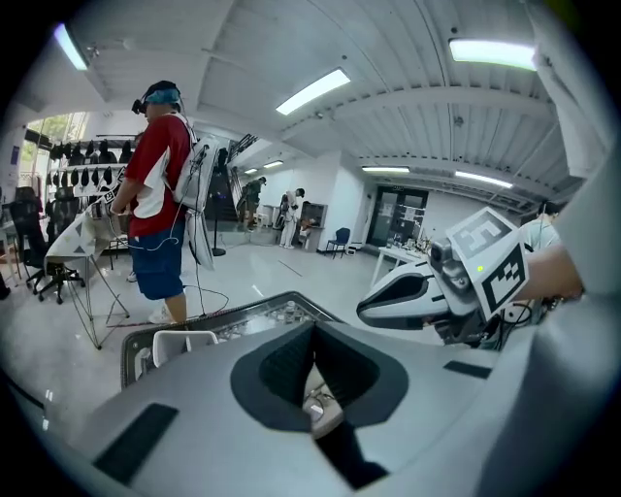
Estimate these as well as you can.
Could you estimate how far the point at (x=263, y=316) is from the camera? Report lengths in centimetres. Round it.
Somewhere near 45cm.
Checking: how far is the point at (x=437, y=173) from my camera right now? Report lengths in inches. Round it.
The point at (x=437, y=173) sits about 107in away.
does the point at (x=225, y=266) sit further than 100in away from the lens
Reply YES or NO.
NO
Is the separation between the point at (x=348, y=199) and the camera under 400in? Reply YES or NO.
YES
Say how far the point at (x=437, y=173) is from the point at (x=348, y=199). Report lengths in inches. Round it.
Around 97in, point to point.
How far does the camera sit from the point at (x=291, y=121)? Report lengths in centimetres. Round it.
Roughly 241cm.
